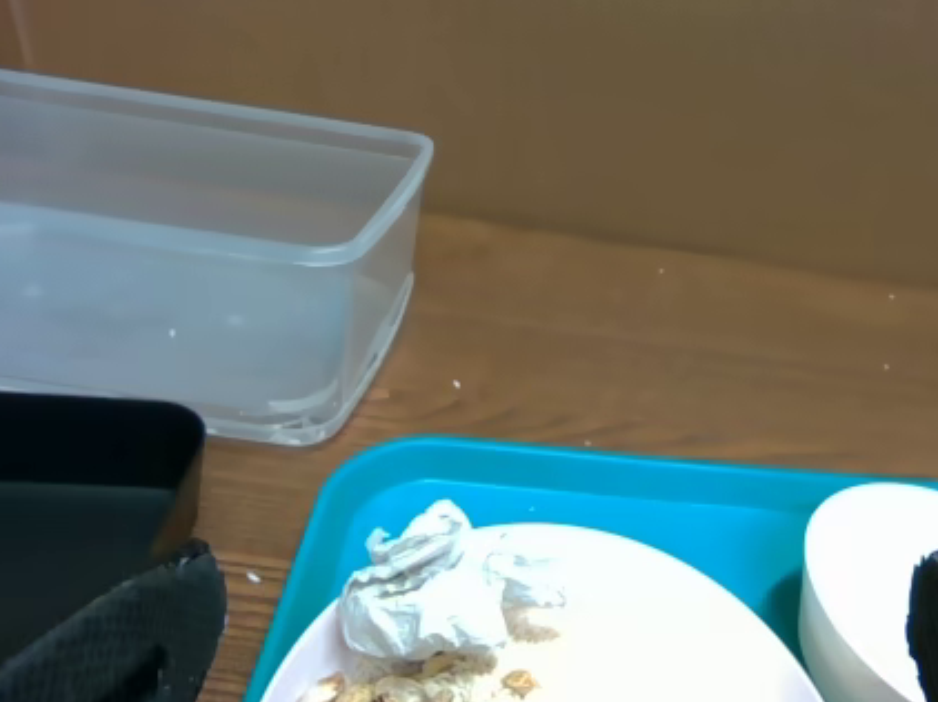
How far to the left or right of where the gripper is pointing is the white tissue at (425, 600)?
1.8 inches to the left

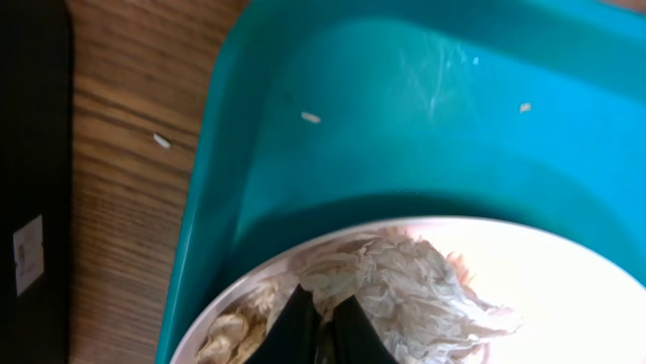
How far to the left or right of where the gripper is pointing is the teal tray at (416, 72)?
1.1 inches to the right

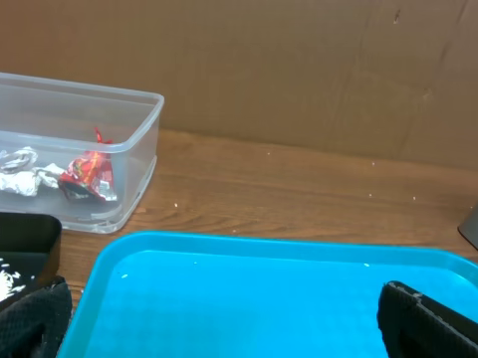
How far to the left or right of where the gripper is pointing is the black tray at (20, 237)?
7.6 inches to the left

